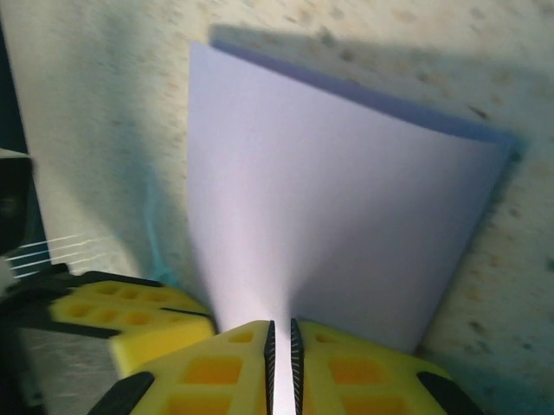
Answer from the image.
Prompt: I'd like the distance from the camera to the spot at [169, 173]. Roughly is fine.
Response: Approximately 15 centimetres

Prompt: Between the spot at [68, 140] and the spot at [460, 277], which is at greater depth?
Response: The spot at [68, 140]

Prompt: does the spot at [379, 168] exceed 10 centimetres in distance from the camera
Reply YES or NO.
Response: NO

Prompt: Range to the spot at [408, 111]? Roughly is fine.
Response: Approximately 7 centimetres

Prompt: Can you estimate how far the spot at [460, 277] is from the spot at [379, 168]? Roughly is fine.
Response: Approximately 3 centimetres

